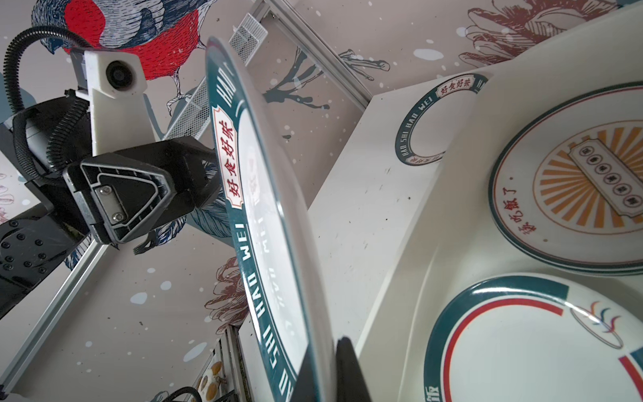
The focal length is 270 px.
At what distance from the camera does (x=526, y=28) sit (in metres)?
0.391

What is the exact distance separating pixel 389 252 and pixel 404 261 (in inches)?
5.56

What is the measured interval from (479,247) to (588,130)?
155mm

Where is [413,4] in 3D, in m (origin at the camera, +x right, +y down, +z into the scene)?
(0.165, -0.328, 0.475)

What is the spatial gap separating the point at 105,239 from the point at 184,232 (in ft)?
1.626

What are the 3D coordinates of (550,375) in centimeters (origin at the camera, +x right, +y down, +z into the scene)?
(18.6, 13.1, 21.4)

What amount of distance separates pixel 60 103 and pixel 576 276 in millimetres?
485

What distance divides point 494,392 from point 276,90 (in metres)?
0.704

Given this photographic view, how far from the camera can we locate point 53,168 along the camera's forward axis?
256 mm

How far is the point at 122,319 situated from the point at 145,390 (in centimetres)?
20.2

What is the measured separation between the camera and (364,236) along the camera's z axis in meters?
0.501

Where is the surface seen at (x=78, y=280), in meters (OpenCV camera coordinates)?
(-0.522, 0.159, 0.597)

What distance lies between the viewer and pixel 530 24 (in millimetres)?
383

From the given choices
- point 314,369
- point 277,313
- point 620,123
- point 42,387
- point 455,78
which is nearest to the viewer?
point 314,369

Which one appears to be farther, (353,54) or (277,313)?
(353,54)

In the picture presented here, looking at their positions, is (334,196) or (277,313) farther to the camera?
(334,196)

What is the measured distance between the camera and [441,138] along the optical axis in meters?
0.459

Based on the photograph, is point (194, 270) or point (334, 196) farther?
point (194, 270)

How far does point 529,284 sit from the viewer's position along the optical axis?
0.244m

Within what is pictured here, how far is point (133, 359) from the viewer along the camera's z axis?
2.261 feet

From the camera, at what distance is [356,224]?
1.757ft

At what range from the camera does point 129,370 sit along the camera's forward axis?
68.9 centimetres

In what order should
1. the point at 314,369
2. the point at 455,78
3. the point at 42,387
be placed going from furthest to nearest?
the point at 42,387 → the point at 455,78 → the point at 314,369
